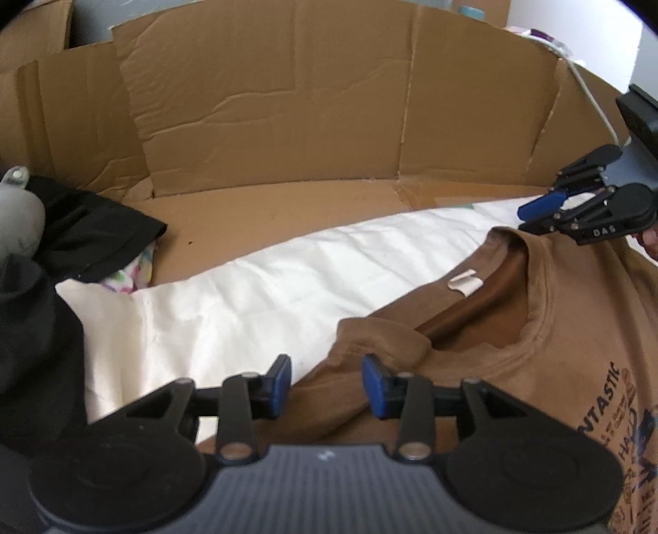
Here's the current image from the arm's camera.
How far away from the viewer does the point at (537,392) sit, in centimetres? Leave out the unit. 14
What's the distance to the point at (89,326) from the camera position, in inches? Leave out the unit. 5
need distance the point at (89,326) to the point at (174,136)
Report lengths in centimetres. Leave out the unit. 24
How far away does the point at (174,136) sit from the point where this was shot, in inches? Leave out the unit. 11
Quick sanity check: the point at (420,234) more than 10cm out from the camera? yes
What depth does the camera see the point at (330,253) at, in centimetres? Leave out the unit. 23
